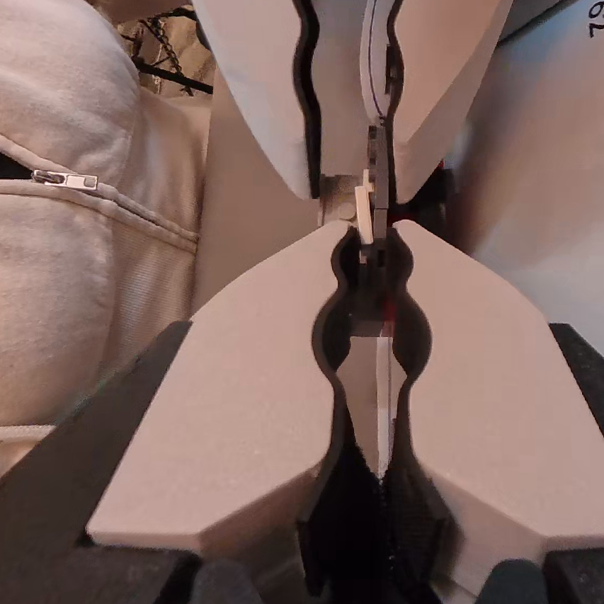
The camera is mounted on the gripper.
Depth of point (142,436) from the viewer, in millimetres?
80 mm
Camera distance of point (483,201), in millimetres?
159 mm
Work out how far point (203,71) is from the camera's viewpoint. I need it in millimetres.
2282 mm
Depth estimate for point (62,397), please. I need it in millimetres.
319 mm
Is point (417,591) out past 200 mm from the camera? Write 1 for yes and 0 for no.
0
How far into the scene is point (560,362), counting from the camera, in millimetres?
84 mm
